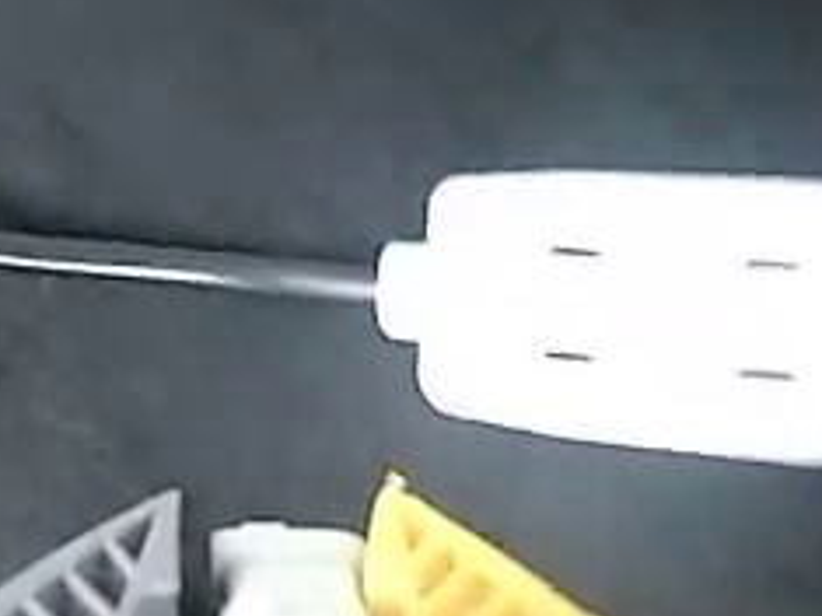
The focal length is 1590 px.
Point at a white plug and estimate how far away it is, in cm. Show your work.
Location: (634, 309)
Edges: (608, 443), (633, 175)
Apparent size = √((633 - 608)² + (443 - 175)²) = 269 px
True size ≈ 3.1 cm
Depth = focal length × true size / apparent size = 1590 × 3.1 / 269 = 18.3 cm
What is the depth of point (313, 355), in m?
0.205
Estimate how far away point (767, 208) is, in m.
0.174
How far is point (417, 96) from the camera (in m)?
0.201
